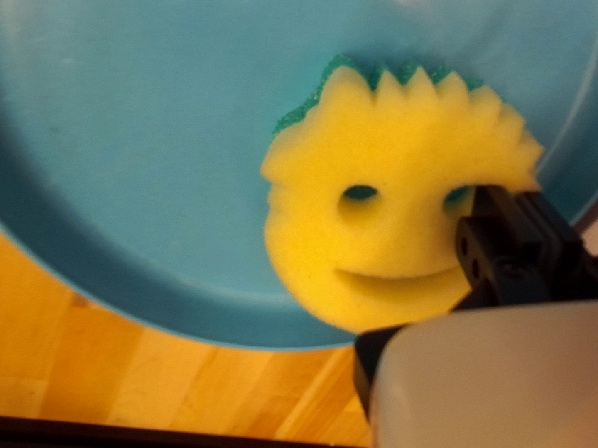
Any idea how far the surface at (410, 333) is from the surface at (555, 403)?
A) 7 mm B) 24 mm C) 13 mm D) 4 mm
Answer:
B
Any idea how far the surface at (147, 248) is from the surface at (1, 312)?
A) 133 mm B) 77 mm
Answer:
B
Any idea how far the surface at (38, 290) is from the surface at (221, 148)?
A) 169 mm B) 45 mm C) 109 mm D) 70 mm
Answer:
C
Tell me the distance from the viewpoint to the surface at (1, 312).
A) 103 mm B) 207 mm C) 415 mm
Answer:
B
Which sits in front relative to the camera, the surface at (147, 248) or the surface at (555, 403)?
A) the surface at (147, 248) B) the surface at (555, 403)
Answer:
B
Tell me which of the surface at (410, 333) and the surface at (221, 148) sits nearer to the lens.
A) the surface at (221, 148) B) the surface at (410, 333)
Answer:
B
